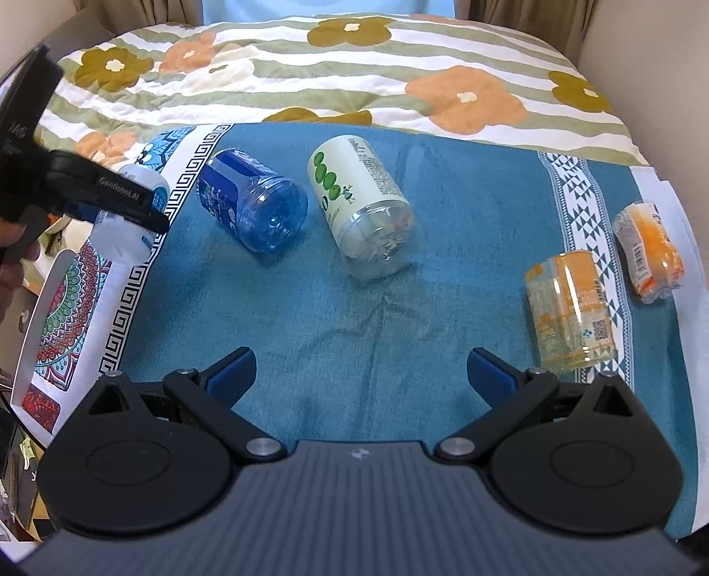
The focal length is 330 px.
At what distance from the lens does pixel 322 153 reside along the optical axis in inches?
10.16

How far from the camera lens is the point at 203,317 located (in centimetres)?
25.9

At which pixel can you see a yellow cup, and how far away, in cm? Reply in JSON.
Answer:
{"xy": [570, 310], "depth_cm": 18.6}

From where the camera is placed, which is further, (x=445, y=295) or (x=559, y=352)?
(x=445, y=295)

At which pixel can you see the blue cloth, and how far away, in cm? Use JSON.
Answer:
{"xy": [355, 319], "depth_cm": 25.2}

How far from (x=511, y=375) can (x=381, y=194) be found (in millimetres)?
162

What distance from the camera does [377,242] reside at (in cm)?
24.1

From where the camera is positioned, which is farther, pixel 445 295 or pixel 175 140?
pixel 175 140

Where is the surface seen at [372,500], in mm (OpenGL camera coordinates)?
(2, -36, -44)

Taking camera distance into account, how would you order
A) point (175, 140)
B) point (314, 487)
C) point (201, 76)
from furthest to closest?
1. point (201, 76)
2. point (175, 140)
3. point (314, 487)

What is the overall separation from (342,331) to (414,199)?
0.463ft

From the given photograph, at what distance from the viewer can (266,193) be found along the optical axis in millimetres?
237

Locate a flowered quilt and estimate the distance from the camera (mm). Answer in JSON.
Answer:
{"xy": [355, 75], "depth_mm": 724}

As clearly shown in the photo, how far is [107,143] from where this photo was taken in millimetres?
707

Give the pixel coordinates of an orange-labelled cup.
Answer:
[652, 251]

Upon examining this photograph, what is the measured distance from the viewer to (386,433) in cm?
21.1

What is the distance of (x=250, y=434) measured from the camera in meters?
0.060

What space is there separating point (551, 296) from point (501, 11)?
4.512ft

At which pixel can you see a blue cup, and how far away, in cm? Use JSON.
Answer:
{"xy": [255, 204], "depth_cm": 23.6}

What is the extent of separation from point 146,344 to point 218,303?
83 mm

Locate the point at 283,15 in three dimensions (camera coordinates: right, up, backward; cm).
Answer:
(-33.9, 116.5, -114.1)

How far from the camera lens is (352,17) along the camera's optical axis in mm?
885
